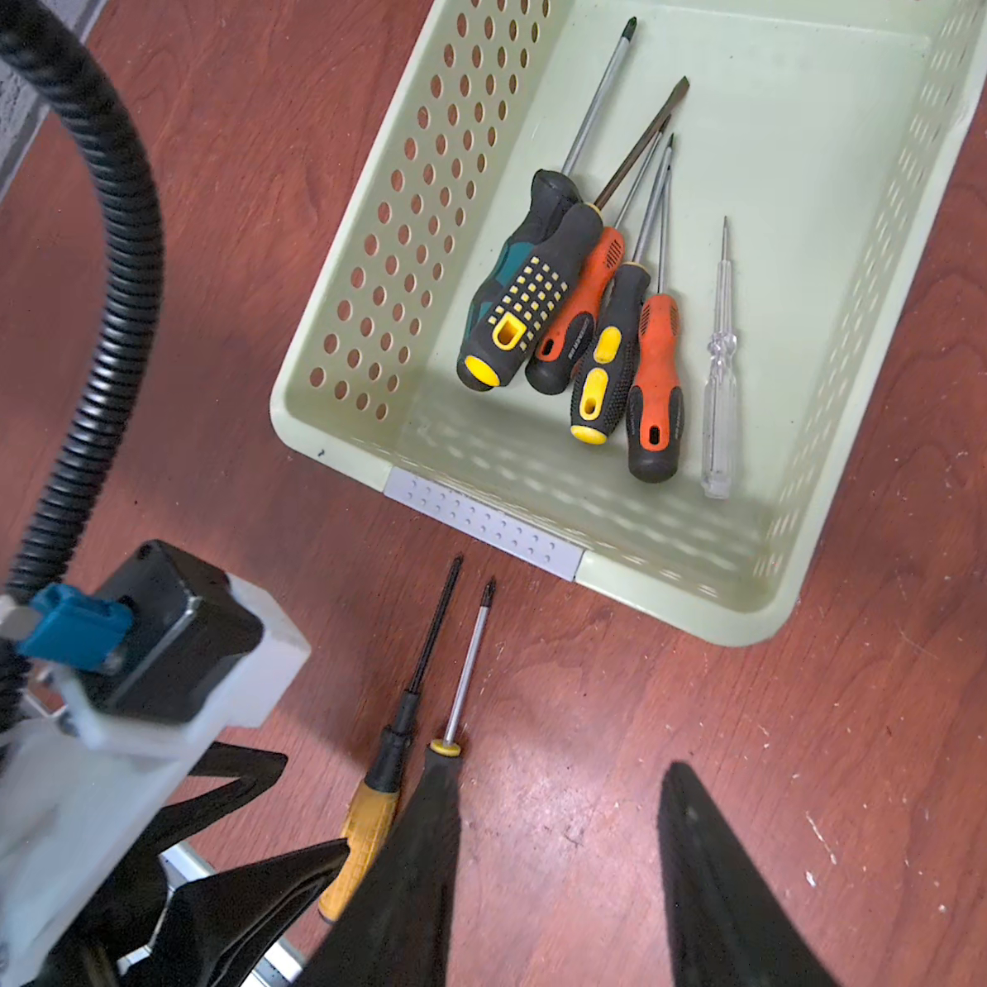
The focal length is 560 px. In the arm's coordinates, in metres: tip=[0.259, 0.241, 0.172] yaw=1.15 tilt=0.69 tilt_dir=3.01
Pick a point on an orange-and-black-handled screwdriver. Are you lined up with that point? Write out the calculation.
Orange-and-black-handled screwdriver: at (565, 337)
Where the gripper would land if lowered straight down: (659, 681)
Error right in the picture ≈ -0.039 m
Error up in the picture ≈ 0.148 m
Picture right, in the arm's axes = (cos(yaw), sin(yaw)) = (cos(1.15), sin(1.15)) = (0.408, 0.913)
Picture up, in the arm's axes = (-sin(yaw), cos(yaw)) = (-0.913, 0.408)
Move = error right · picture right + error up · picture up = -0.039 · (0.408, 0.913) + 0.148 · (-0.913, 0.408) = (-0.151, 0.025) m
Target = tip + move = (0.259, 0.241) + (-0.151, 0.025) = (0.108, 0.266) m
Distance to move = √((-0.151)² + 0.025²) = 0.153 m
Lined up (within 0.02 m)? 0.153 ≥ 0.02, so no
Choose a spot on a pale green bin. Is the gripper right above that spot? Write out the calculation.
Pale green bin: at (835, 86)
Where the gripper would land if lowered straight down: (659, 681)
Error right in the picture ≈ 0.093 m
Error up in the picture ≈ 0.267 m
Picture right, in the arm's axes = (cos(yaw), sin(yaw)) = (cos(1.15), sin(1.15)) = (0.408, 0.913)
Picture up, in the arm's axes = (-sin(yaw), cos(yaw)) = (-0.913, 0.408)
Move = error right · picture right + error up · picture up = 0.093 · (0.408, 0.913) + 0.267 · (-0.913, 0.408) = (-0.206, 0.194) m
Target = tip + move = (0.259, 0.241) + (-0.206, 0.194) = (0.053, 0.435) m
Distance to move = √((-0.206)² + 0.194²) = 0.283 m
Lined up (within 0.02 m)? 0.283 ≥ 0.02, so no
